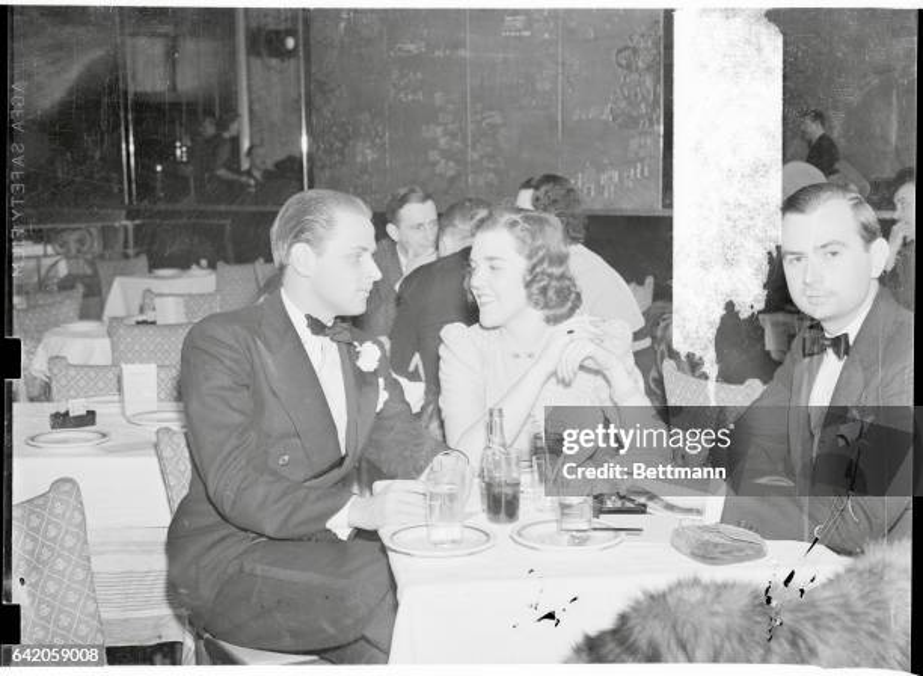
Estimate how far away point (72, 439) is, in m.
3.160
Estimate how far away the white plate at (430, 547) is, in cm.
241.0
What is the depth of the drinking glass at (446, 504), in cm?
247.7
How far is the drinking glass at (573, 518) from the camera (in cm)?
250.8
